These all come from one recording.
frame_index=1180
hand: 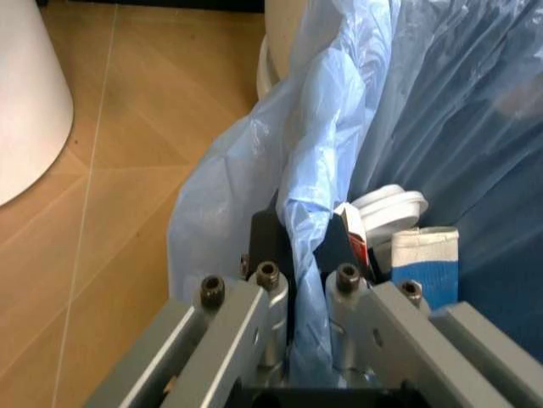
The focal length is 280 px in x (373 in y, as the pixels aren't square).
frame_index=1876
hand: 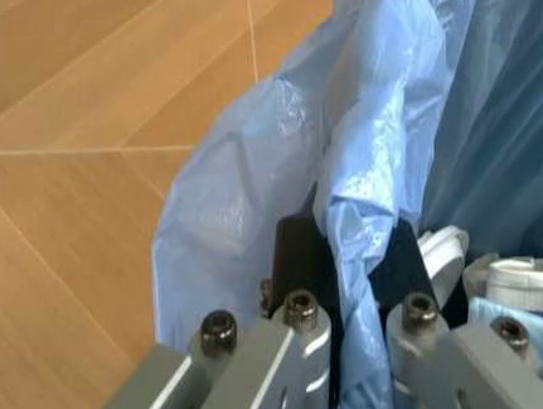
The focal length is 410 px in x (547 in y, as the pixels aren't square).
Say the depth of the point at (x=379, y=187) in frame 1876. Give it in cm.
It's about 10.9 cm away.

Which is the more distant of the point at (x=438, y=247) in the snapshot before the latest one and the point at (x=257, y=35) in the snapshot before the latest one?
The point at (x=257, y=35) in the snapshot before the latest one is the farther one.

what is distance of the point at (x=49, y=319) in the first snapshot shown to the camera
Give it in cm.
41.2 cm or so.

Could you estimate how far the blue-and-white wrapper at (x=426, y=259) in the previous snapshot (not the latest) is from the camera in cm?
The camera is 21.0 cm from the blue-and-white wrapper at (x=426, y=259) in the previous snapshot (not the latest).

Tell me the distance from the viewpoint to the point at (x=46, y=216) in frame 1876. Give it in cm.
I'd estimate 53.0 cm.

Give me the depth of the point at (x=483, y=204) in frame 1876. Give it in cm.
21.2 cm, roughly.

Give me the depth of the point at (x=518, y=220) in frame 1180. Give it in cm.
About 18.6 cm from the camera.

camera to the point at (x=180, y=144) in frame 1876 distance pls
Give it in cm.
Approximately 59.4 cm.

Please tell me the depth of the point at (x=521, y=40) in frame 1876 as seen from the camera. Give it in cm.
Close to 17.3 cm.

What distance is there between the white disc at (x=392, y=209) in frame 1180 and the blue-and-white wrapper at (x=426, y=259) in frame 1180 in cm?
Roughly 3.9 cm.

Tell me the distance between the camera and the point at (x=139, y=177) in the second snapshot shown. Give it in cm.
About 56.6 cm from the camera.

